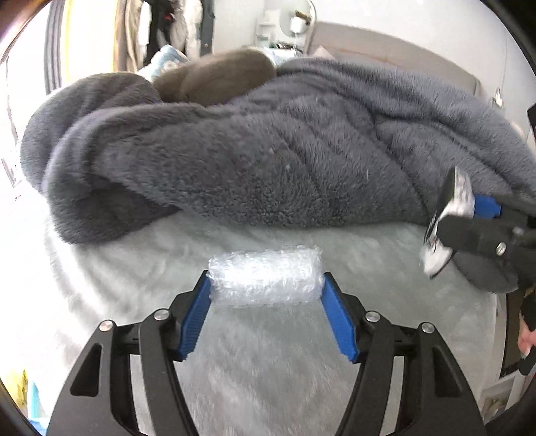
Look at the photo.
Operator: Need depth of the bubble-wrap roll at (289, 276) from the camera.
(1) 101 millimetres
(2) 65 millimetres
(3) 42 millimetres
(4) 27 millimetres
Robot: (1) 101 millimetres
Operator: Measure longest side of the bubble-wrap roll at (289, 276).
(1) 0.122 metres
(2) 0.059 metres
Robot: (2) 0.059 metres
